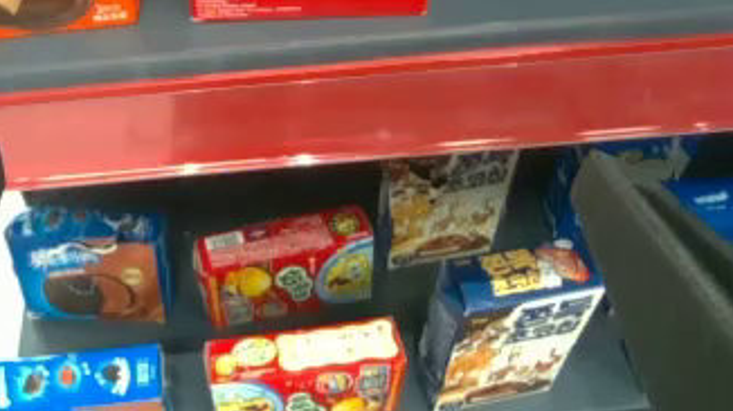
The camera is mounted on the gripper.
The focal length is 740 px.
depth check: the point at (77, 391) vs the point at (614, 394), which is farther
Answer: the point at (614, 394)
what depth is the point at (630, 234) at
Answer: 11.6 cm
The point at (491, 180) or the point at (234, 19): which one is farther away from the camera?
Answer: the point at (491, 180)
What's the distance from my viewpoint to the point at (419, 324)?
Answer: 59.6 cm
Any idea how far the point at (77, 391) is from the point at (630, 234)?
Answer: 45.3 cm
